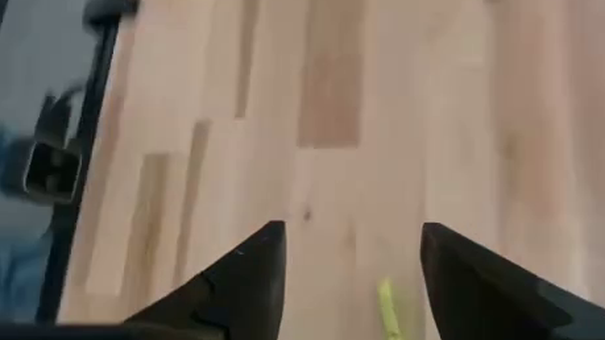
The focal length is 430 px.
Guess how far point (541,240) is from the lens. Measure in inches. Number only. 9.7
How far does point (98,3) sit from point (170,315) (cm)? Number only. 42.9
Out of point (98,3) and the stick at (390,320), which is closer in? stick at (390,320)
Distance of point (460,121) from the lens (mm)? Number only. 281
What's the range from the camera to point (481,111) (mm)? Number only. 279
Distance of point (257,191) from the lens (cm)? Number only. 31.1
